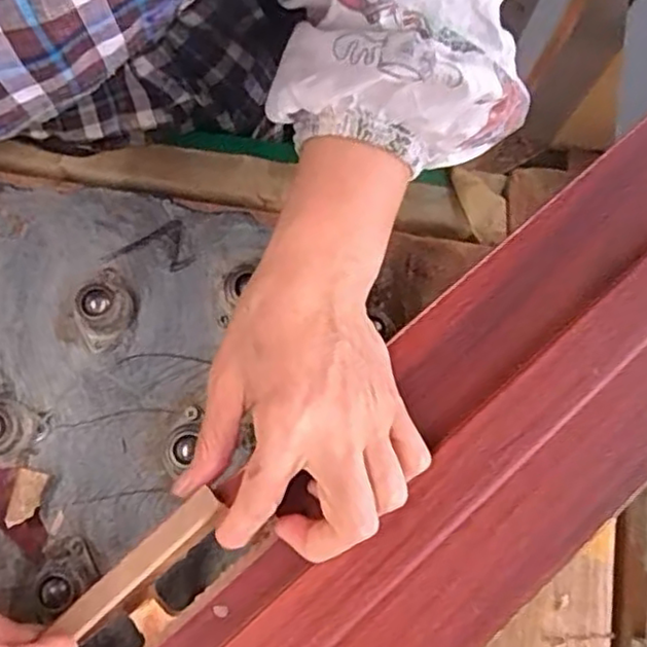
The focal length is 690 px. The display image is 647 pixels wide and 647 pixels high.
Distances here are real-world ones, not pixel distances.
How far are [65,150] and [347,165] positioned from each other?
0.197 metres

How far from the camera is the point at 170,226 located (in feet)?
1.280

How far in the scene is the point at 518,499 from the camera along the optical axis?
0.324 meters

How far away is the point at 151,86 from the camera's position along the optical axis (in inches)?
15.12

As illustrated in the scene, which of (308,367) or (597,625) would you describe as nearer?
(308,367)

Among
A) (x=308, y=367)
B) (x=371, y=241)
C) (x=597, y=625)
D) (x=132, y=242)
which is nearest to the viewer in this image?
(x=308, y=367)

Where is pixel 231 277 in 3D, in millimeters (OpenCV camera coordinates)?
(-48, -24, 367)

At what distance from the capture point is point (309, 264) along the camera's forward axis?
30.1cm

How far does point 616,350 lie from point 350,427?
13.8cm

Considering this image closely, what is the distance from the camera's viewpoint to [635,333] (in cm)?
33.1

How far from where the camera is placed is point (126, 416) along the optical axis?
1.189 feet

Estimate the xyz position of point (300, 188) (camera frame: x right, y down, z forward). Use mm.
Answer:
(-10, -60, 311)

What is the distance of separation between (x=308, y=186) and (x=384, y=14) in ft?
0.248

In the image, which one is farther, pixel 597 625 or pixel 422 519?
pixel 597 625

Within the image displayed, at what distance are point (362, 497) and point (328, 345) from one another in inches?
2.52

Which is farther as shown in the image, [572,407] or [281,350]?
[572,407]

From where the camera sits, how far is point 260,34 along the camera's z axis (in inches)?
16.28

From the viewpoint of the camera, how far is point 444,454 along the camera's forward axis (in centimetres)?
31.8

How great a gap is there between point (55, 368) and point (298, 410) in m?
0.164

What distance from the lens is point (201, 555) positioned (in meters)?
0.347

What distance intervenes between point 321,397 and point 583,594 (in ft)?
0.602

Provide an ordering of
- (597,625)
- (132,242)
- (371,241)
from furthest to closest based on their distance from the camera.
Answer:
(132,242), (597,625), (371,241)

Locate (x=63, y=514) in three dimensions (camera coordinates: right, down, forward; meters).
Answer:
(-0.132, 0.097, 0.349)
